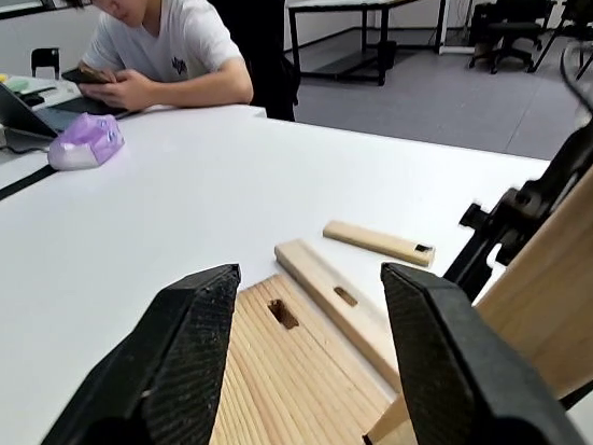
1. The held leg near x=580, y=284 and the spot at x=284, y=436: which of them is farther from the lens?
The spot at x=284, y=436
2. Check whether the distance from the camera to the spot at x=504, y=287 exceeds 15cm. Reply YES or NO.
NO
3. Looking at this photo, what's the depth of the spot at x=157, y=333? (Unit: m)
0.061m
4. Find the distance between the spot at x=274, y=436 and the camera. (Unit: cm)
20.9cm
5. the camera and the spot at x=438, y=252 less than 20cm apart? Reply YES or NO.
NO
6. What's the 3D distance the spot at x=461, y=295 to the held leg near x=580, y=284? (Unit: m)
0.052m
